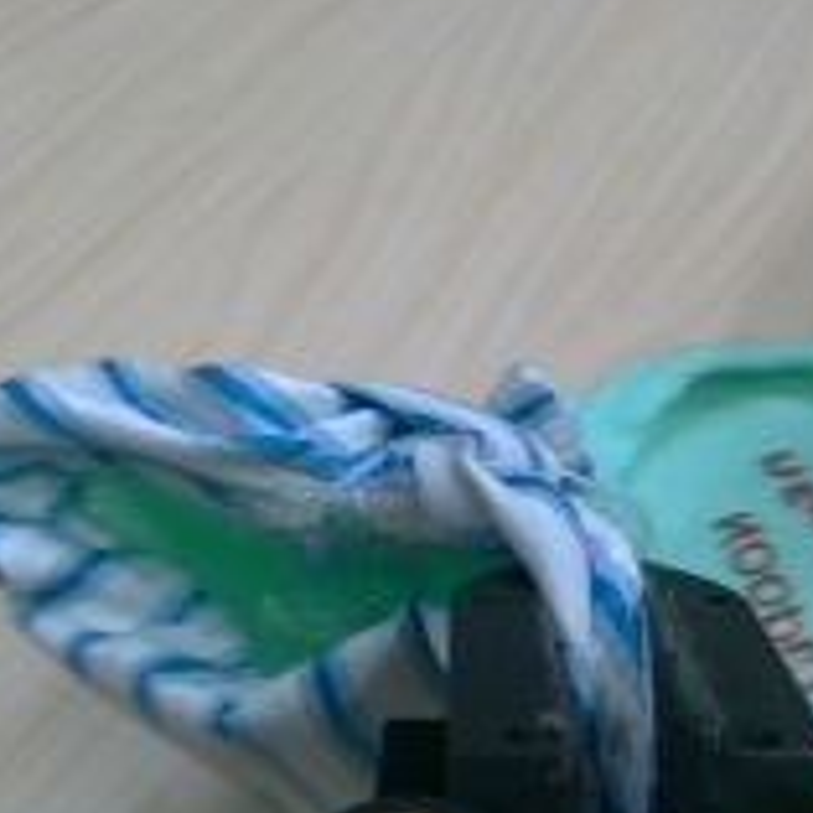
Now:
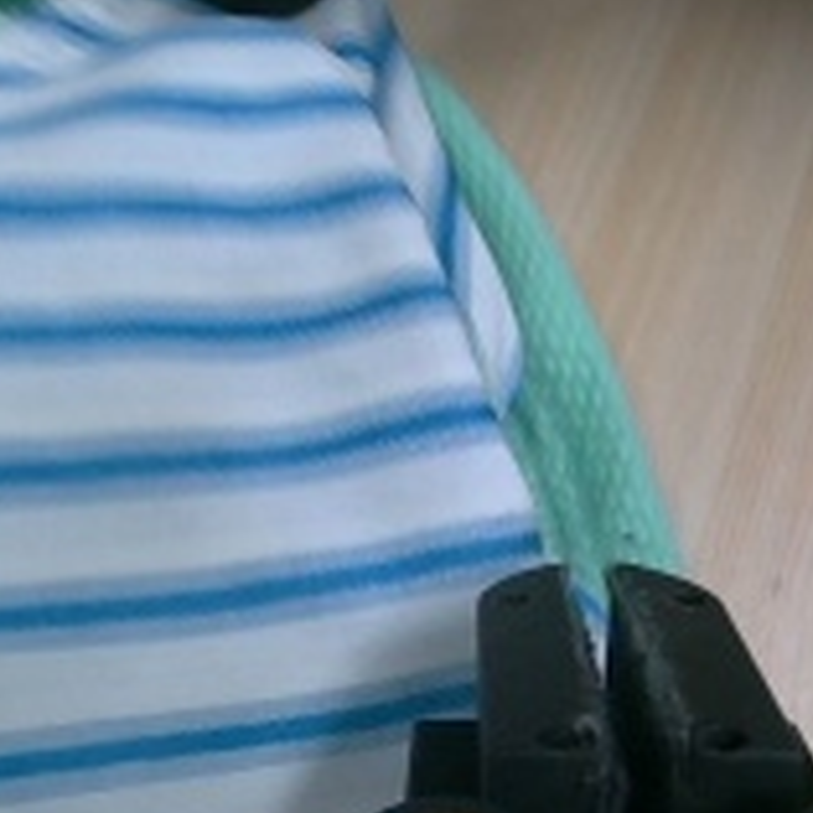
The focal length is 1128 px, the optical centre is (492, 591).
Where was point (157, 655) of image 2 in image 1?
out of view
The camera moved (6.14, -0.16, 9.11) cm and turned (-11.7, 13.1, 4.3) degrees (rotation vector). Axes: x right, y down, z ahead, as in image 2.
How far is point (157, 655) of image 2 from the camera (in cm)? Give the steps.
Match in image 1: out of view, so can't triangulate
Depth by eye ≈ 10.7 cm
